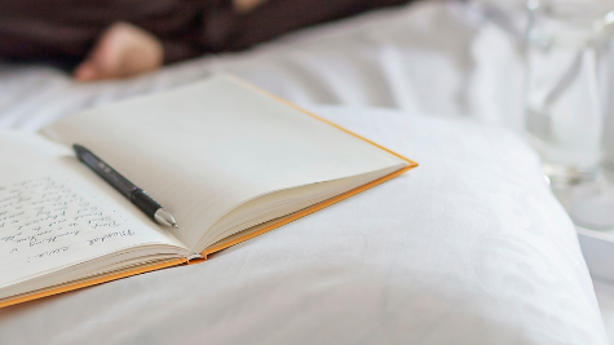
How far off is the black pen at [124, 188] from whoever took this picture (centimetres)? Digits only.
84.6
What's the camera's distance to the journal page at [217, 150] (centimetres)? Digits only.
87.4
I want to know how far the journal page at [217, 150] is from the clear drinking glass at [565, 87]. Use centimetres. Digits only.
26.4
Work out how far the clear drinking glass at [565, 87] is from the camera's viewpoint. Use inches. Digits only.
38.9
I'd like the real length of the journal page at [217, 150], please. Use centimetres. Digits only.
21.7
